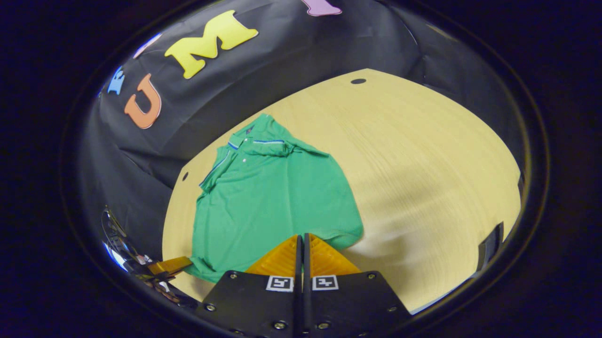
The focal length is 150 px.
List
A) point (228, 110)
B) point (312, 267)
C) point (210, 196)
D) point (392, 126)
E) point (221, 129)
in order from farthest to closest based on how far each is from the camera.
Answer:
point (221, 129) → point (228, 110) → point (210, 196) → point (392, 126) → point (312, 267)

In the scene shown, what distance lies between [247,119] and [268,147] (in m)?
0.370

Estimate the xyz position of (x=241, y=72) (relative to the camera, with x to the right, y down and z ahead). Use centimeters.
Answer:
(-22.6, -43.0, 41.2)

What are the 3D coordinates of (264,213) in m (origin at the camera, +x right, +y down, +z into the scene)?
(-0.065, 0.080, 0.246)

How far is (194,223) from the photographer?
12.90 inches

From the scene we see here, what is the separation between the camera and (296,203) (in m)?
0.232

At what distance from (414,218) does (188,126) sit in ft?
2.734

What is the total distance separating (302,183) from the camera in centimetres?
25.1

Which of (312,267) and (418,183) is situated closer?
(312,267)

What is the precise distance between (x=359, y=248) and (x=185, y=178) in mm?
762

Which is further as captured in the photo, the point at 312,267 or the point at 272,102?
the point at 272,102

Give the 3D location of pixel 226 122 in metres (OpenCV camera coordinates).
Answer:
(-0.333, -0.253, 0.576)

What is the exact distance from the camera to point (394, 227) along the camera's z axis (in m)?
0.149

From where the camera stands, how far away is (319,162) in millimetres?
260

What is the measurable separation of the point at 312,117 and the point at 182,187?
0.655 meters

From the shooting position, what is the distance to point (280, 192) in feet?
0.847

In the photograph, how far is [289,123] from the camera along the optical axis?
39.7 cm

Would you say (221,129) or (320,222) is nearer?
(320,222)

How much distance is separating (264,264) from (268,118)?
464 mm

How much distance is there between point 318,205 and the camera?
21.3cm

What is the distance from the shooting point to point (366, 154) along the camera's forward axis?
231 millimetres

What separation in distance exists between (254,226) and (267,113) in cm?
45.4

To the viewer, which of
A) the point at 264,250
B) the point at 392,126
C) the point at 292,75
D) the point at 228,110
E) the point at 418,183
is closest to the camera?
the point at 418,183
